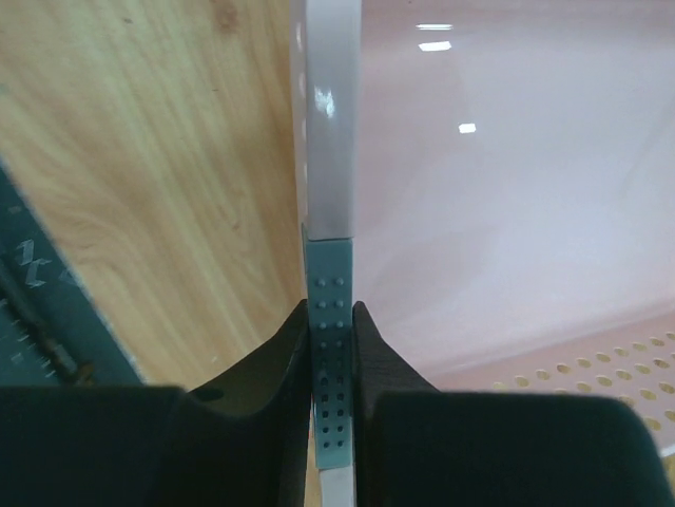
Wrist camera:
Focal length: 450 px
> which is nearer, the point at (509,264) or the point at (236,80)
the point at (236,80)
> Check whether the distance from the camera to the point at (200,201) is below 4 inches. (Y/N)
N
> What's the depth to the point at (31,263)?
approx. 8.7 inches
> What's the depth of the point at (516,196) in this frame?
approx. 9.6 inches
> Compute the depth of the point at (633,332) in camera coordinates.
approx. 11.9 inches
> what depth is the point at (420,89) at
approx. 8.0 inches
